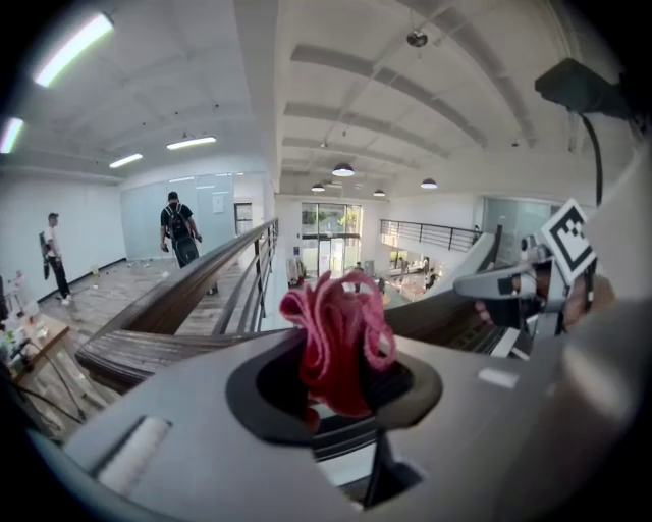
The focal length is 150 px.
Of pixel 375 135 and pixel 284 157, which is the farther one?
pixel 284 157

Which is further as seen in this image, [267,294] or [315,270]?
[315,270]

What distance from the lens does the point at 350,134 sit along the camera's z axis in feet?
12.279

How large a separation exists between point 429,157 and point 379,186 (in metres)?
2.989

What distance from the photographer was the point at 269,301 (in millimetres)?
1683

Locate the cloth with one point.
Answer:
[339, 337]

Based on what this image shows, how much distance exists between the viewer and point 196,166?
315.7cm

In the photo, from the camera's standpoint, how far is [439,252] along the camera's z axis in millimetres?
5178

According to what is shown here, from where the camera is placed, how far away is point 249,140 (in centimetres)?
347.3

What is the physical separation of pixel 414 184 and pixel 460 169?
2.169m

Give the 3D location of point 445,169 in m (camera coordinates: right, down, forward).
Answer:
(4.327, -3.066, 4.351)

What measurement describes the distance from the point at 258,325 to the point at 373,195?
770.7cm

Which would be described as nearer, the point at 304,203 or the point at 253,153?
the point at 253,153

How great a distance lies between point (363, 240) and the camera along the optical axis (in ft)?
27.911

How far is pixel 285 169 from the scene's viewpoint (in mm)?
6234

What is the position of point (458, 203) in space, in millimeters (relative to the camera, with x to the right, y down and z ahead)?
(4689, -1786, 4316)

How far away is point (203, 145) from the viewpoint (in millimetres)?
3052

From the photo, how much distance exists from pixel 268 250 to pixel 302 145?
12.348 feet
